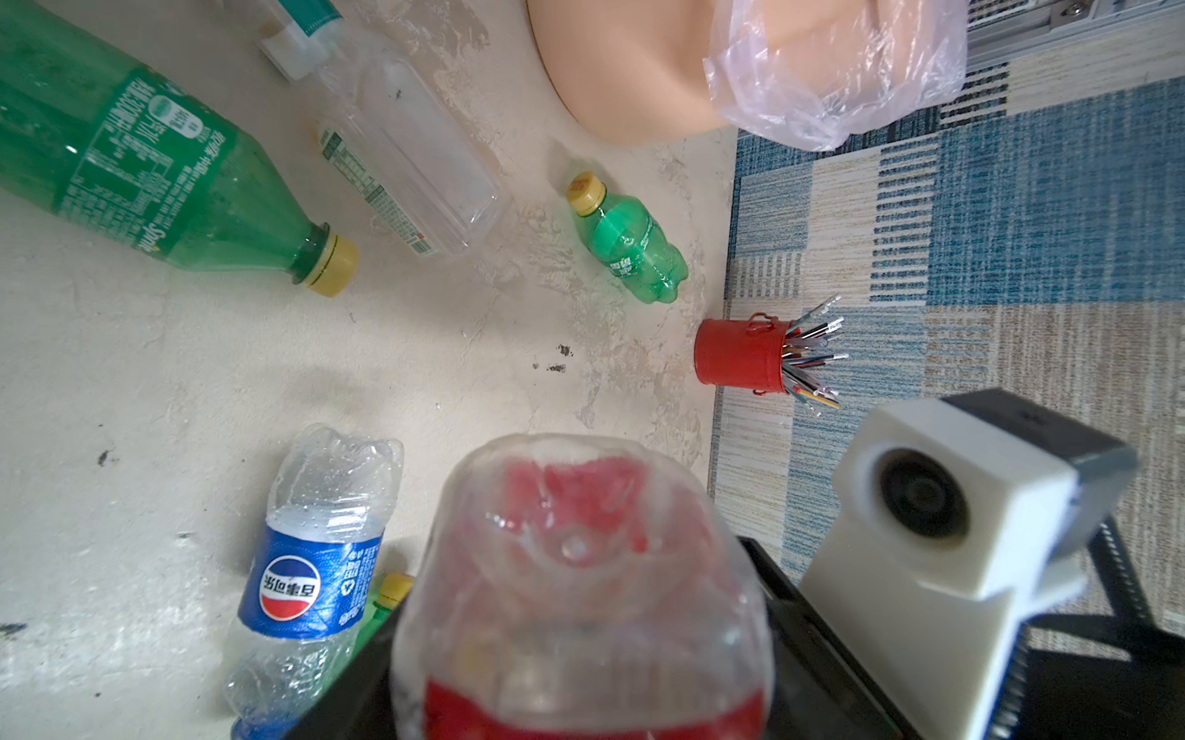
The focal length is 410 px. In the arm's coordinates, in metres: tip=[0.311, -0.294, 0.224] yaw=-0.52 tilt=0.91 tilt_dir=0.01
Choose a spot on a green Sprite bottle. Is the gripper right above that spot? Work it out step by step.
Green Sprite bottle: at (117, 152)
Where the gripper would land: (305, 453)
Offset right in the image ≈ -0.061 m
Offset up in the image ≈ 0.113 m
Image right, in the arm's axes = (cos(yaw), sin(yaw)) = (cos(-0.52), sin(-0.52)) = (0.868, -0.497)
Image up, in the arm's axes = (-sin(yaw), cos(yaw)) = (0.497, 0.868)
Move = offset right * image right + offset up * image up = -0.061 * (0.868, -0.497) + 0.113 * (0.497, 0.868) = (0.003, 0.128) m
Goal = tip + move = (0.311, -0.294) + (0.003, 0.128) = (0.314, -0.166) m
Distance to move = sqrt(0.003^2 + 0.128^2) = 0.128 m
Lined up (within 0.02 m)? 0.128 >= 0.02, so no
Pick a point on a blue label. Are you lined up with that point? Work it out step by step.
Blue label: at (310, 579)
Where the gripper would land: (305, 453)
Offset right in the image ≈ -0.006 m
Offset up in the image ≈ -0.050 m
Image right, in the arm's axes = (cos(yaw), sin(yaw)) = (cos(-0.52), sin(-0.52)) = (0.868, -0.497)
Image up, in the arm's axes = (-sin(yaw), cos(yaw)) = (0.497, 0.868)
Move = offset right * image right + offset up * image up = -0.006 * (0.868, -0.497) + (-0.050) * (0.497, 0.868) = (-0.030, -0.040) m
Goal = tip + move = (0.311, -0.294) + (-0.030, -0.040) = (0.281, -0.334) m
Distance to move = sqrt((-0.030)^2 + (-0.040)^2) = 0.050 m
Lined up (within 0.02 m)? 0.050 >= 0.02, so no
